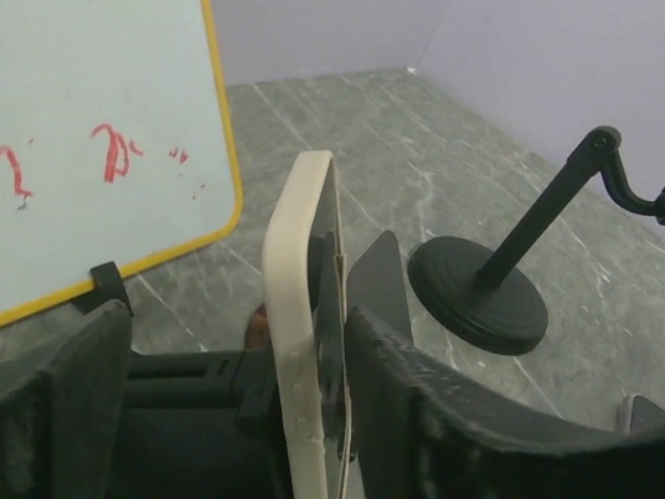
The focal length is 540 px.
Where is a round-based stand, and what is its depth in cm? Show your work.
Position in the image: (495, 318)
Endpoints: (414, 250), (540, 340)
Size in pixels = √((540 − 414)² + (340 − 250)²) = 155 px
Actual size ≈ 11.0 cm
Depth = focal length × actual size / size in pixels = 540 × 11.0 / 155 = 38.3 cm
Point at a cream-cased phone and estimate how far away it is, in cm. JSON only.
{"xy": [305, 219], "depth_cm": 14.4}
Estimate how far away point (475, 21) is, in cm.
76.4
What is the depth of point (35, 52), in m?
0.246
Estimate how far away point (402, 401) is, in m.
0.090
